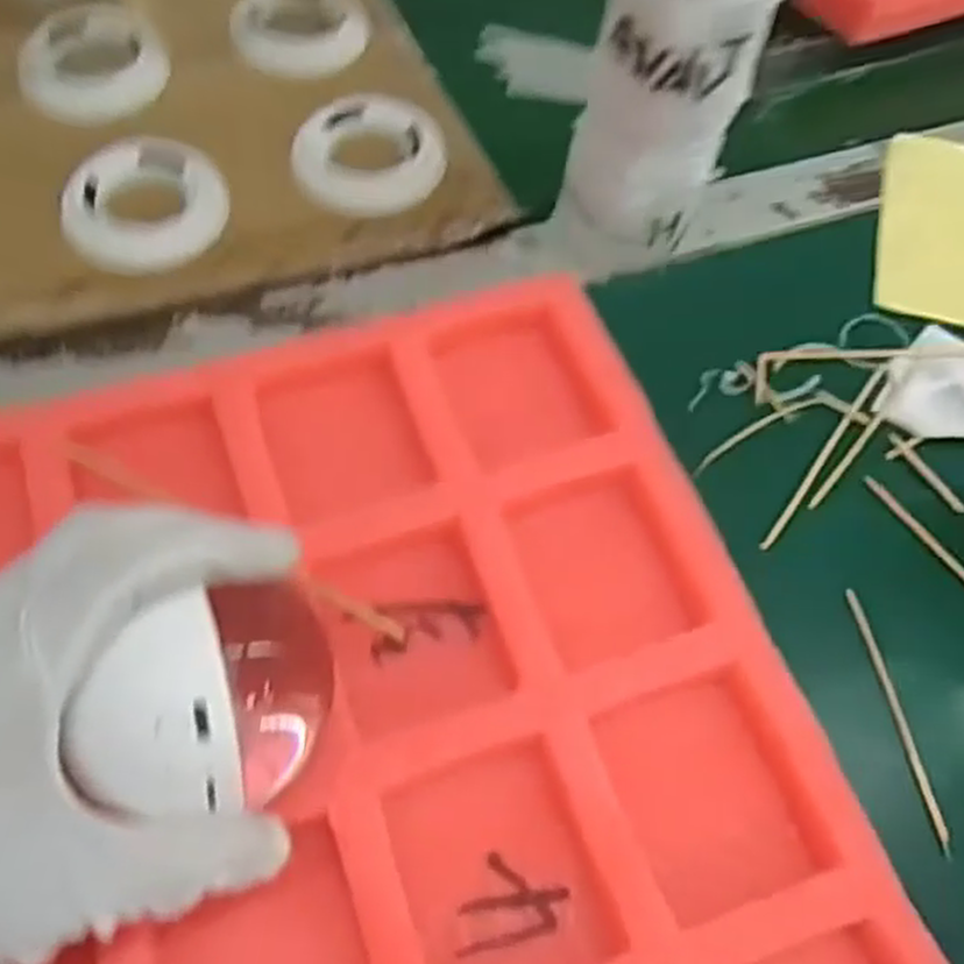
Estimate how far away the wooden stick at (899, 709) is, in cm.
32.3
